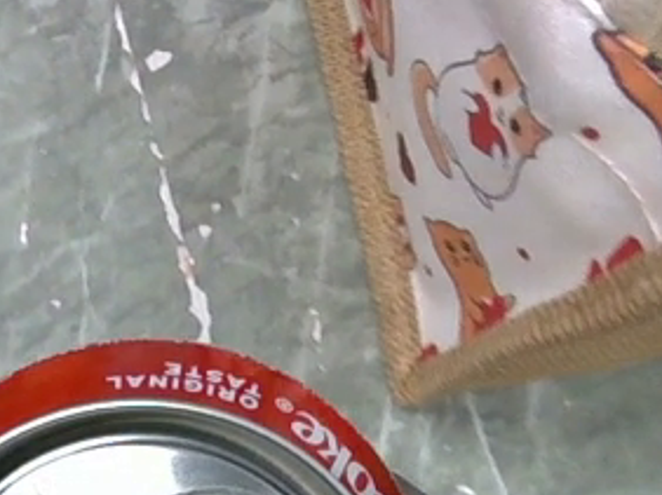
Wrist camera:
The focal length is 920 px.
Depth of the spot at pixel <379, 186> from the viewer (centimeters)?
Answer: ~31.3 centimeters
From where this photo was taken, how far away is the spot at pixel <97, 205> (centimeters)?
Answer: ~29.6 centimeters
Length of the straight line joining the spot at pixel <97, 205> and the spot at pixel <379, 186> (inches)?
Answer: ~3.6 inches
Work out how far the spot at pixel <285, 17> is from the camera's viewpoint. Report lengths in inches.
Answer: ~12.9 inches
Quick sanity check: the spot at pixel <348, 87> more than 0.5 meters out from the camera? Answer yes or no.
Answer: No
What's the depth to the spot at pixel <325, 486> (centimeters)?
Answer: ~9.2 centimeters
